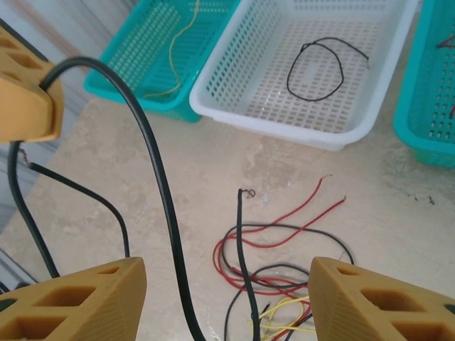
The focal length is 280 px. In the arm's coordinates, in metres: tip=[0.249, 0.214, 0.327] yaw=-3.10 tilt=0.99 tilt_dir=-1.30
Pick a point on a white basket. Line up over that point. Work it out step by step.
White basket: pixel (239, 90)
Spot straight below the gripper: (313, 303)
Offset right in the image ~ -0.079 m
Offset up in the image ~ 0.348 m
Image right, in the arm's axes = (cos(yaw), sin(yaw)) = (cos(-3.10), sin(-3.10)) = (-0.999, -0.042)
Image up, in the arm's axes = (-sin(yaw), cos(yaw)) = (0.042, -0.999)
Move = offset right * image right + offset up * image up = -0.079 * (-0.999, -0.042) + 0.348 * (0.042, -0.999) = (0.094, -0.344) m
Target = tip + move = (0.249, 0.214) + (0.094, -0.344) = (0.343, -0.130) m
Distance to move = sqrt(0.094**2 + (-0.344)**2) = 0.357 m
Lined up to begin with (within 0.02 m)? 0.357 >= 0.02, so no
